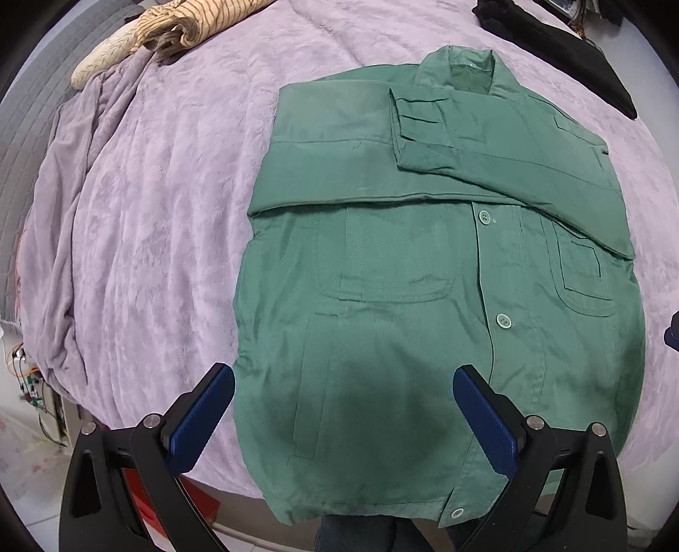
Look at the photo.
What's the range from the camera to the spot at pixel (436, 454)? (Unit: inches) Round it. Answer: about 7 in
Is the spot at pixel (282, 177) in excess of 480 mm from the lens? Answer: no
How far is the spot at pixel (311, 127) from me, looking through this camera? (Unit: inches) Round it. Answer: about 11 in
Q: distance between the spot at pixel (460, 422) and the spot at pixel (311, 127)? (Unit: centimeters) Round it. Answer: about 35 cm
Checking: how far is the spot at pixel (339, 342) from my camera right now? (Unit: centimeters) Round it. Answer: about 22 cm
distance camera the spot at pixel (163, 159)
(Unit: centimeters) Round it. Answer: about 31 cm
